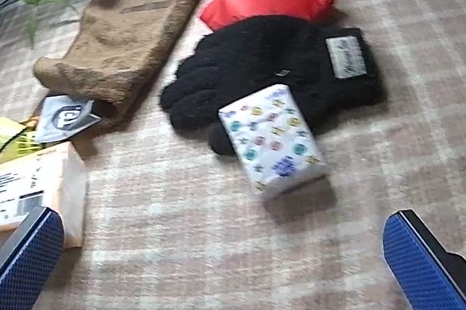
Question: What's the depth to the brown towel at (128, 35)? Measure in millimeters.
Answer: Maybe 443 mm.

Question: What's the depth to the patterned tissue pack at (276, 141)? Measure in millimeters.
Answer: Maybe 263 mm.

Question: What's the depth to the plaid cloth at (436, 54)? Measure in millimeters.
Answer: Maybe 312 mm.

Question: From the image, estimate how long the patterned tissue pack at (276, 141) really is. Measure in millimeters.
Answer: 76 mm, roughly.

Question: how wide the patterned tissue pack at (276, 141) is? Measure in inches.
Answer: It's about 2.1 in across.

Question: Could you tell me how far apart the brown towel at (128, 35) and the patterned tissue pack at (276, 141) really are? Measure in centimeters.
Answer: Best guess: 25.7 cm.

